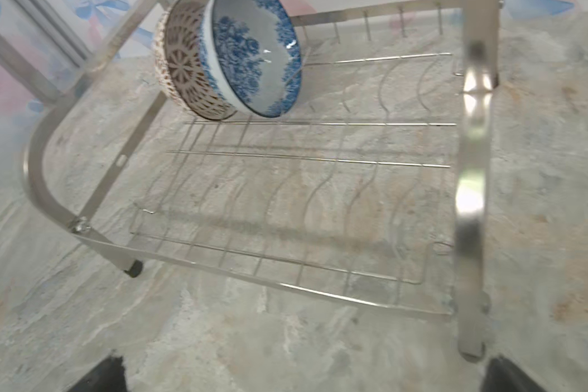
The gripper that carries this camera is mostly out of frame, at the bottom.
Question: Are the gripper and the blue floral bowl at 250,55 aligned to within 3.2 centimeters? Answer in JSON.
Answer: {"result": false}

Question: Give the end-effector-frame move to the white lattice bowl at 179,68, all three parts. I need it in centimetres. Answer in JSON. Use signs: + is right and up and forward.
Answer: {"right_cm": -11.9, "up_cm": 1.1, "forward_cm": 27.1}

Question: Robot, how far forward along the gripper's axis is the blue floral bowl at 250,55 from your fingertips in centimetres? Answer in JSON.
Answer: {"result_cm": 31.5}

Question: tool tip to the dish rack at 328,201, distance please
I need it in centimetres. Answer in JSON.
Answer: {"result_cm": 25.6}

